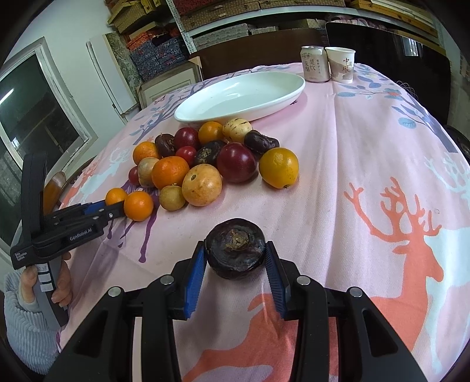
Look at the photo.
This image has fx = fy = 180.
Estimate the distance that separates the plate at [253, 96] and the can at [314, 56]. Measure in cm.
About 17.7 centimetres.

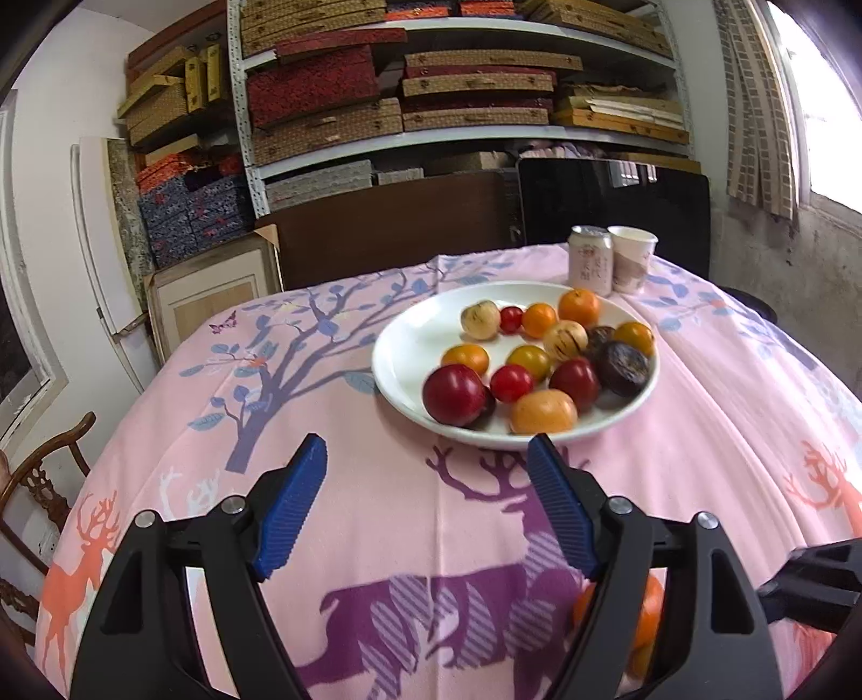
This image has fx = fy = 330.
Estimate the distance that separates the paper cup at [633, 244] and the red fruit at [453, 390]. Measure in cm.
About 34.5 centimetres.

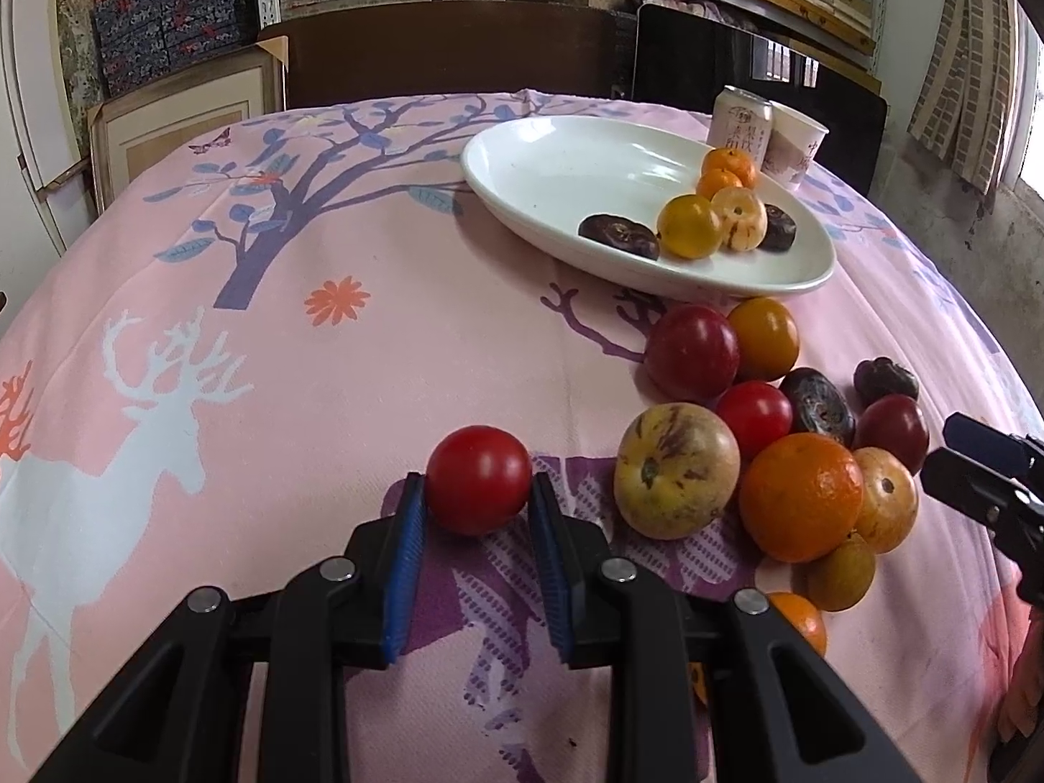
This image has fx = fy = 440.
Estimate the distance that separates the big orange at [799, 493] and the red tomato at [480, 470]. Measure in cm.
About 9.5 centimetres.

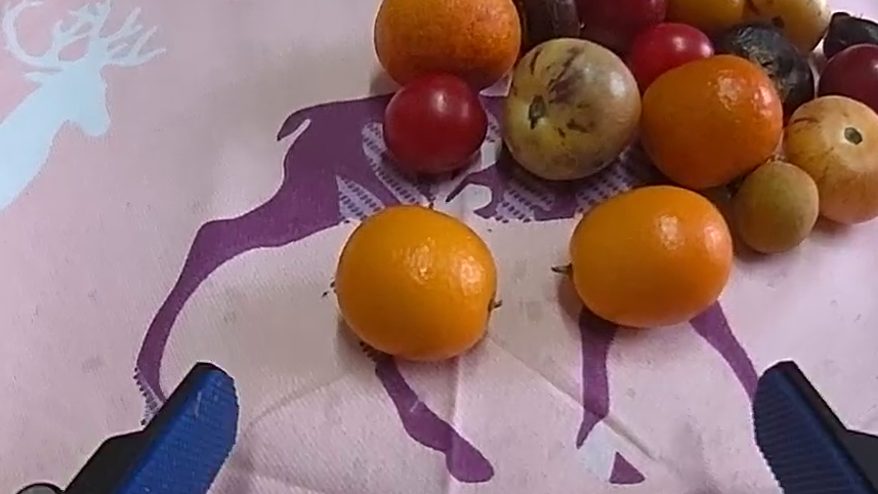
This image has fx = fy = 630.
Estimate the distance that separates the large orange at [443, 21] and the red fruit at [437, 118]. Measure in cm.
About 3.1 centimetres.

